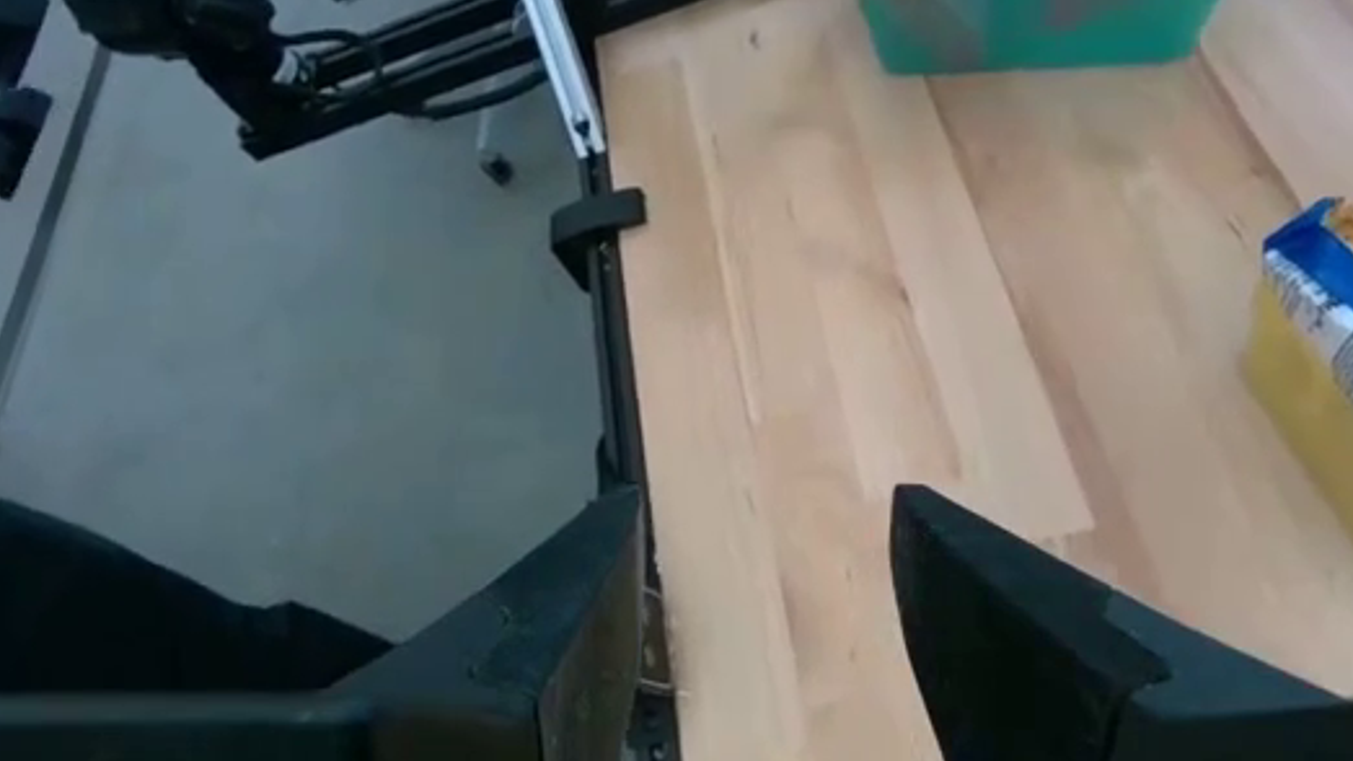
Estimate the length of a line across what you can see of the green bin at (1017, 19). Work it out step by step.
Real size: about 17.1 cm
Edge pixels: (868, 20), (1214, 4)
Size in pixels = sqrt((1214 - 868)^2 + (20 - 4)^2) = 346 px
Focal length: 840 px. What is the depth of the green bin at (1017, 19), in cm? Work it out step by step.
Distance from the camera = focal length * real size / size in pixels = 840 * 17.1 / 346 = 41.5 cm
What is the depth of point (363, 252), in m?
1.846
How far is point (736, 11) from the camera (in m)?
0.565
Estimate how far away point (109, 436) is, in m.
1.822
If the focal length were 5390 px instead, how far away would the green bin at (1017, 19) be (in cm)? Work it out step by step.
Distance from the camera = focal length * real size / size in pixels = 5390 * 17.1 / 346 = 266.4 cm
